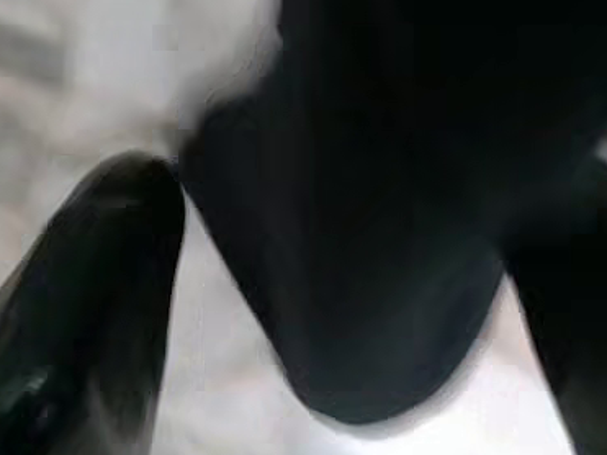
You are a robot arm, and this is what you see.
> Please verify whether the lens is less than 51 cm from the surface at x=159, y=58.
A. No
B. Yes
A.
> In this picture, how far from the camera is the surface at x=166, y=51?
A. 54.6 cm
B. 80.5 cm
B.
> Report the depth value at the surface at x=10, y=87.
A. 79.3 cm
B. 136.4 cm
A.
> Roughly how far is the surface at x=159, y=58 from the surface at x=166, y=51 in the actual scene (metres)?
0.012 m
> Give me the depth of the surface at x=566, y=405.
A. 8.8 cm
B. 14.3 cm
A.
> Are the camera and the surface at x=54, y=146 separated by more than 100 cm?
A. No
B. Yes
A.
